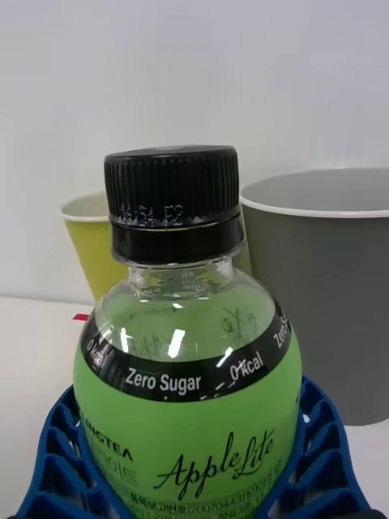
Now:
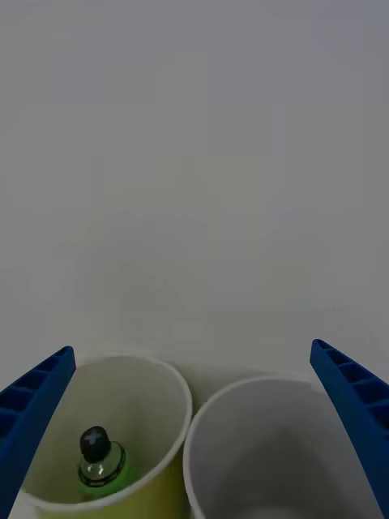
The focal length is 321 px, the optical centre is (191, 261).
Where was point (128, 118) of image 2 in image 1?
out of view
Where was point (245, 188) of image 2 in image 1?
out of view
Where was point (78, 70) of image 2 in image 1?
out of view
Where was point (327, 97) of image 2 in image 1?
out of view
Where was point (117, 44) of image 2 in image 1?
out of view
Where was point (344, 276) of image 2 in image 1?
out of view
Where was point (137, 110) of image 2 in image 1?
out of view
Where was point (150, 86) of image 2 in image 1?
out of view
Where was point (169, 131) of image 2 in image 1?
out of view
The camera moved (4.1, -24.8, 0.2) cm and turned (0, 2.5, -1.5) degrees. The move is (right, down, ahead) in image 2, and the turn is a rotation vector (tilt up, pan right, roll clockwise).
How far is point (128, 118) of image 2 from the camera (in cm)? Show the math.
In image 1: out of view, so can't triangulate
Depth by eye ≈ 34.1 cm
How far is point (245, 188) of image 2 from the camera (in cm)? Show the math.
In image 1: out of view, so can't triangulate
Depth by eye ≈ 32.6 cm
